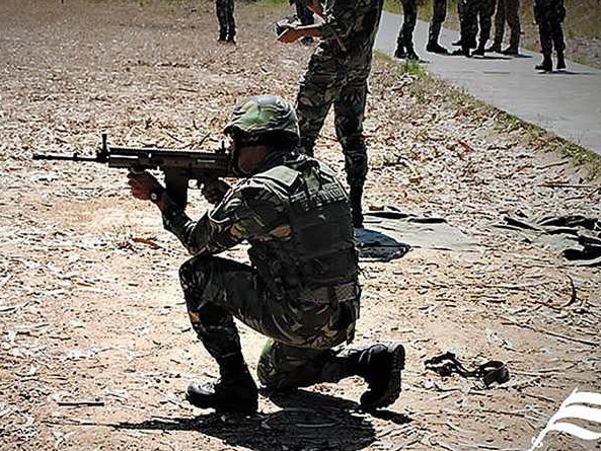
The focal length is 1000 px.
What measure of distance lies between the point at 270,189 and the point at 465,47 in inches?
604

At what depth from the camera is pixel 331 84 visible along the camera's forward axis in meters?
7.10

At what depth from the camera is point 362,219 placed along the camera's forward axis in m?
7.55

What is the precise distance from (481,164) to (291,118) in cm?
617

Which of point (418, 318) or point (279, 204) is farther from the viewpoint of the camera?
point (418, 318)

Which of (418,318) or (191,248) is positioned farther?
(418,318)

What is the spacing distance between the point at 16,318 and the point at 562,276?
3455mm

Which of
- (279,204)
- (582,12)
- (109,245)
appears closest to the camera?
(279,204)

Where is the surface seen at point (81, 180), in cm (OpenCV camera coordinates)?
(-191, -39, 871)

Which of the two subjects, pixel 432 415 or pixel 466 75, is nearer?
pixel 432 415

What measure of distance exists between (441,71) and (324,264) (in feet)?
41.5

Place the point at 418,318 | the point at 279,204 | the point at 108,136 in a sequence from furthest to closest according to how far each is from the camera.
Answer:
the point at 108,136, the point at 418,318, the point at 279,204

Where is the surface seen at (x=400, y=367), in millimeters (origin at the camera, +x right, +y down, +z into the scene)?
(429, 607, 4289)

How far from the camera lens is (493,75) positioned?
1578 centimetres

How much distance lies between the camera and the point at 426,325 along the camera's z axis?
5.62 m

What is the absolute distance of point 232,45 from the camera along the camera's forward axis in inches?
844

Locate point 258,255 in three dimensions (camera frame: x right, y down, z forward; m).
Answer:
(-0.17, 0.13, 4.18)

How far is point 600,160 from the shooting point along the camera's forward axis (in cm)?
937

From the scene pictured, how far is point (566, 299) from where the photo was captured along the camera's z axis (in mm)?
6114

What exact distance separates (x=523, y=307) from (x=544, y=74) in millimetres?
10555

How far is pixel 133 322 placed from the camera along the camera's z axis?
546cm

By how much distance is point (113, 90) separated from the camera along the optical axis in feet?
46.3

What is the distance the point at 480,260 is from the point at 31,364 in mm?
3316
